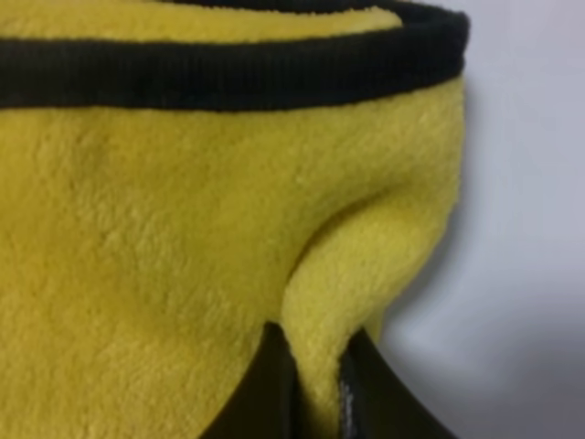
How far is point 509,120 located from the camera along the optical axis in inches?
4.95

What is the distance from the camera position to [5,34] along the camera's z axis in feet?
0.35

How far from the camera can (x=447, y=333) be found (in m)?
0.13

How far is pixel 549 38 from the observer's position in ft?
0.41

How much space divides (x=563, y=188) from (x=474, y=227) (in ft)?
0.07

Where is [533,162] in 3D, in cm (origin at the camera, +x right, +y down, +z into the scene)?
(5.4, -1.3, 12.8)

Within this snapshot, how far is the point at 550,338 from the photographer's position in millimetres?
134

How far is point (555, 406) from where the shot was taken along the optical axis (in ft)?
0.45

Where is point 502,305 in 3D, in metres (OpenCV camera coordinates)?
(0.049, 0.020, 0.132)

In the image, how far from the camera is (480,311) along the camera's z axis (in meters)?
0.13

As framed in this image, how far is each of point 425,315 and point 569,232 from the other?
3.8cm

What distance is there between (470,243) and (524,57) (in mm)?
43

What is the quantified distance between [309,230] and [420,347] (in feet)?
0.14

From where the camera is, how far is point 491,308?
132 millimetres

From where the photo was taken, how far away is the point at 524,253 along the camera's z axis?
0.13 m

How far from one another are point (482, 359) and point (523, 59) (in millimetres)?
69

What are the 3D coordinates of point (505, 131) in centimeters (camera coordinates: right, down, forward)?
(4.7, -2.0, 12.6)

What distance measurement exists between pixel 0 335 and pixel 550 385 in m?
0.13
